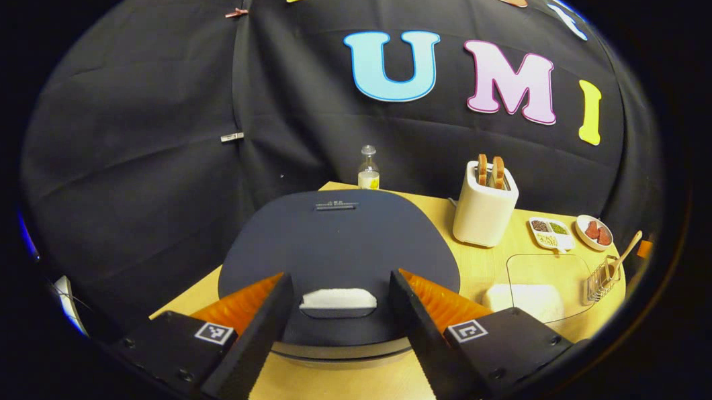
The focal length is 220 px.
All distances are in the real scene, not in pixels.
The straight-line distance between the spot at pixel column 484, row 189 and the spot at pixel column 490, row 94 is 16.2 inches.
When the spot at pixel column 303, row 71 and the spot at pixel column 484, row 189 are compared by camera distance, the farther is the spot at pixel column 303, row 71.
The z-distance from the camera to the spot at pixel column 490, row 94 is 20.1 inches.
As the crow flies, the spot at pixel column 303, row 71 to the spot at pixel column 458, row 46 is 22.3 inches.
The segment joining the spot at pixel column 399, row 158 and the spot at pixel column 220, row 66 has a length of 32.9 inches.
